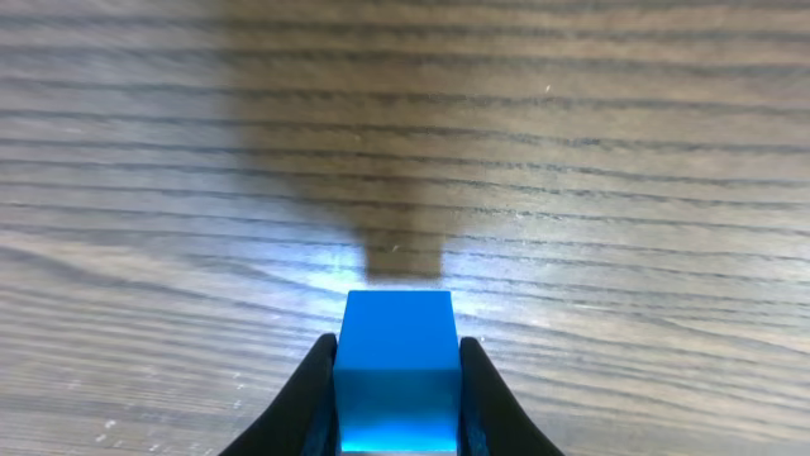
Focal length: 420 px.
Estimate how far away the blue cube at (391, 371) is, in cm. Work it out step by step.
Actual size ≈ 2.4 cm
Edges: (334, 371), (460, 371)
Size in the image = 460 − 334 = 126 px
Distance = focal length × actual size / size in the image = 420 × 2.4 / 126 = 8.0 cm
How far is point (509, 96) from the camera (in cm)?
11.0
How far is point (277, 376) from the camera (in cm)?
15.2
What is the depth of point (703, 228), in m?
0.129
